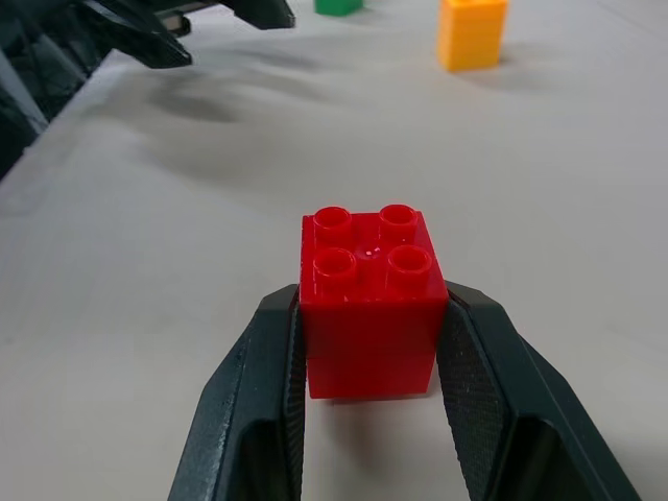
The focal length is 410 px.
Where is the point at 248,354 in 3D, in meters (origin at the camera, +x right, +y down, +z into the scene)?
(-0.013, 0.017, 0.068)

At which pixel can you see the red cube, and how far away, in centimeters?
(372, 300), 8.0 centimeters

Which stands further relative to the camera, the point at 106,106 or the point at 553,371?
the point at 106,106

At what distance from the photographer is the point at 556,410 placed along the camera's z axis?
5.9cm

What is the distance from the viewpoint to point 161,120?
240mm

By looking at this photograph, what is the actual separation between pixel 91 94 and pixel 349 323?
0.943 feet

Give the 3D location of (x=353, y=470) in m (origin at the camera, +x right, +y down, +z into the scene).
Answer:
(0.006, 0.051, 0.094)

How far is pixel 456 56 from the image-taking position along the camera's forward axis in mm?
246

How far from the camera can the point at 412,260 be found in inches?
3.40

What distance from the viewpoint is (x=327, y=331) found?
8.5 cm

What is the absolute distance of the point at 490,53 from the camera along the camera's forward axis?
0.247m

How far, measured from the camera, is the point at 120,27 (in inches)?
7.92

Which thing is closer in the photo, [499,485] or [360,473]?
[499,485]

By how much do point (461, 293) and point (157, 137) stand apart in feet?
0.658

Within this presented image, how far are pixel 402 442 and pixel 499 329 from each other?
0.043 m

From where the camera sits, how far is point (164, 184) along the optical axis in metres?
0.191

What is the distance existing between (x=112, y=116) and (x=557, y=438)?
0.911ft
